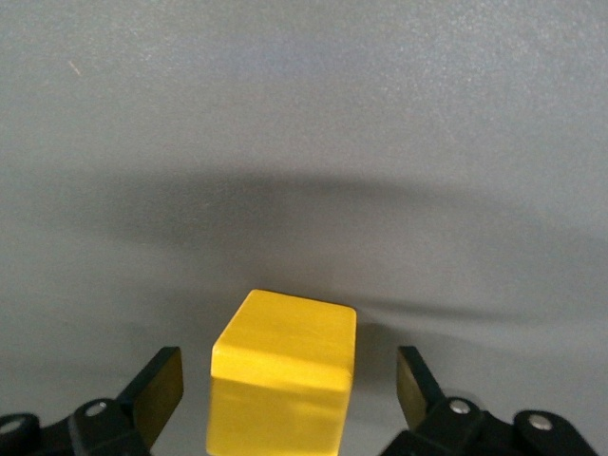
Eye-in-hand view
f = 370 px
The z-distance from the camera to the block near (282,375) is 120 mm.
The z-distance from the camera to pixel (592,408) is 163 mm.
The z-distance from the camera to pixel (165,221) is 168 mm.
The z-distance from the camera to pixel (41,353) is 195 mm.
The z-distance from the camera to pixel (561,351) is 159 mm.
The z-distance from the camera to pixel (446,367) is 167 mm.
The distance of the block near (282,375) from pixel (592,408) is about 146 mm.
